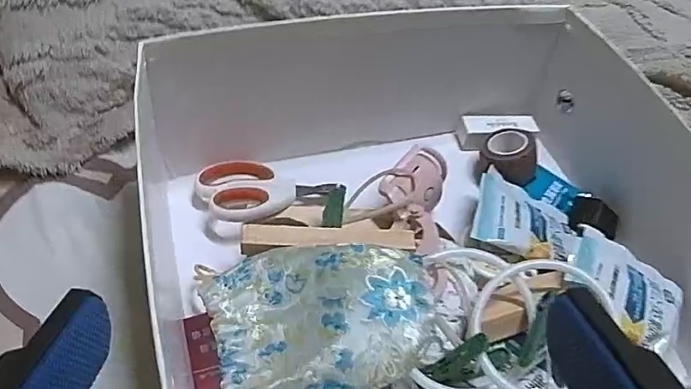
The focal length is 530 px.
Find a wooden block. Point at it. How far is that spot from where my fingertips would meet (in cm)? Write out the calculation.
Where the fingertips would meet: pixel (322, 280), depth ~ 13.1 cm
Wooden block: pixel (259, 238), depth ~ 27.8 cm
Ahead = object depth - fingertip depth = 27.8 - 13.1 = 14.7 cm
Right of the fingertips ~ -3.4 cm
Down from the fingertips ~ 1.6 cm
Straight-line distance = sqrt(ahead**2 + right**2 + down**2) = sqrt(14.7**2 + (-3.4)**2 + 1.6**2) = 15.2 cm
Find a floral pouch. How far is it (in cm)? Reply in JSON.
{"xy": [321, 324], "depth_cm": 22.3}
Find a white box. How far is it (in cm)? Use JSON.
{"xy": [326, 99], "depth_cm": 35.1}
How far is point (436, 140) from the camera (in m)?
0.406
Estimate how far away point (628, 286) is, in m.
0.254
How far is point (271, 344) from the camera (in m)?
0.227
